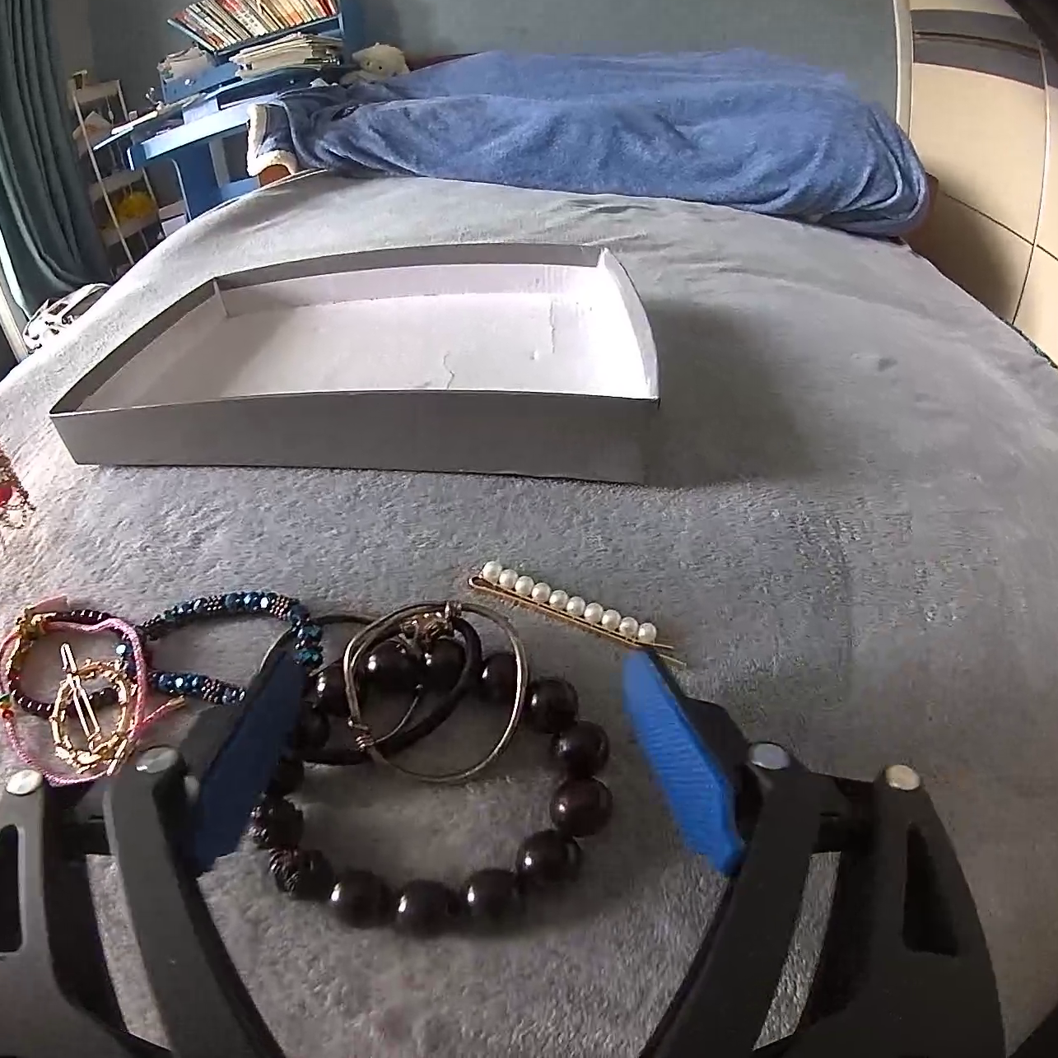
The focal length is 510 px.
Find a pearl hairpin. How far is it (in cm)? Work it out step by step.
Position in the image: (498, 580)
Endpoints: (478, 572), (657, 639)
Size in the image = √((657 - 478)² + (639 - 572)²) = 191 px
Actual size ≈ 5.7 cm
Depth = focal length · actual size / size in the image = 510 · 5.7 / 191 = 15.2 cm
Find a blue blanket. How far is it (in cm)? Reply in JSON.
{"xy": [553, 115], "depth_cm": 69.6}
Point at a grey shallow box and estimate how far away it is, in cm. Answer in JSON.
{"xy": [457, 357], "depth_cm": 25.4}
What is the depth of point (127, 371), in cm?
25.8
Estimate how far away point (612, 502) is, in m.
0.177
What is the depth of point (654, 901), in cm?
8.5
